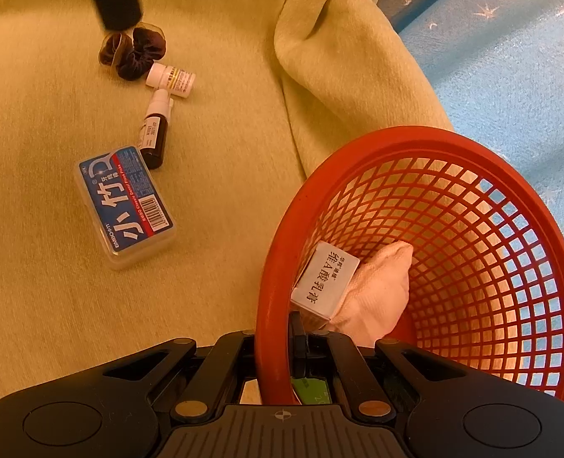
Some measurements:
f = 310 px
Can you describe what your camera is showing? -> A red plastic basket holding a white box and a pale pink cloth sits above my gripper, with small bottles, a blue-labelled case and a dark scrunchie on a yellowish cloth nearby.
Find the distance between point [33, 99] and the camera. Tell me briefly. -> Relative to the camera, point [33, 99] sits at a depth of 7.7 inches.
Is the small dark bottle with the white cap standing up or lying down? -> It is lying down on its side.
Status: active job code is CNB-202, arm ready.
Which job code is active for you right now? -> CNB-202
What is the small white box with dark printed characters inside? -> It is inside the red plastic basket.
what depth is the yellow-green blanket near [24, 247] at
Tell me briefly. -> Along the camera's viewing axis, the yellow-green blanket near [24, 247] is 7.0 inches out.
